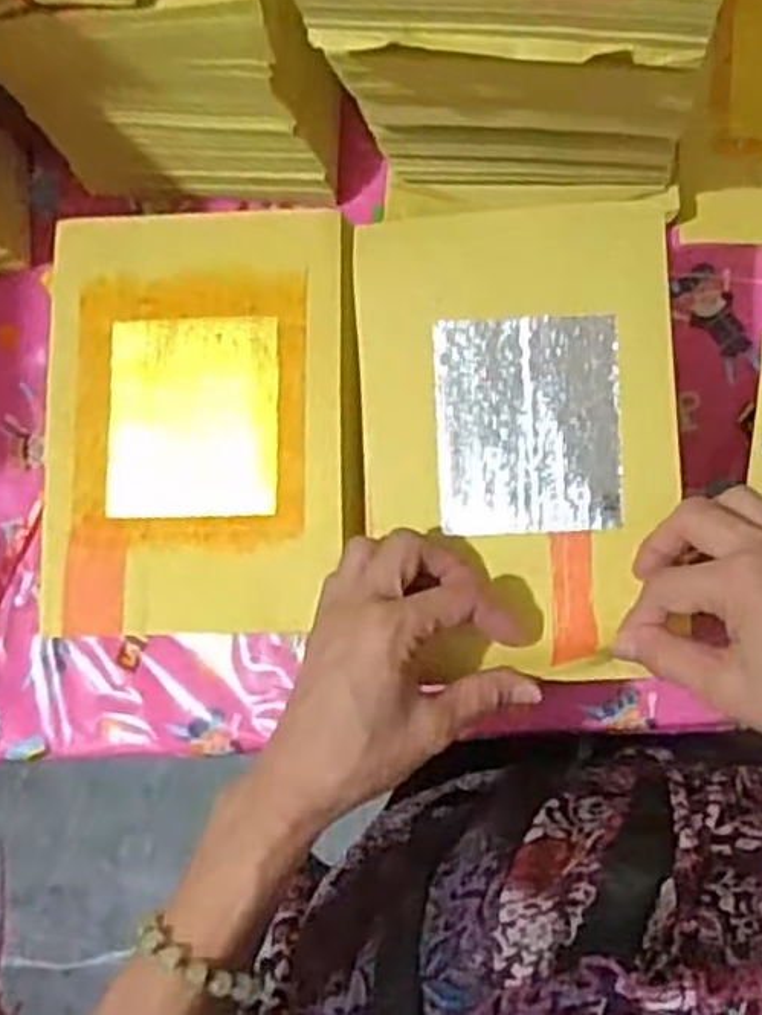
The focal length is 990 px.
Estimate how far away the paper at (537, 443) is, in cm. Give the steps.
Opposite edges: (510, 209), (531, 676)
Physical size ~ 22.8 cm
Size in the image = sqrt((531 - 510)**2 + (676 - 209)**2) = 467 px
Depth = focal length * physical size / size in the image = 990 * 22.8 / 467 = 48.3 cm
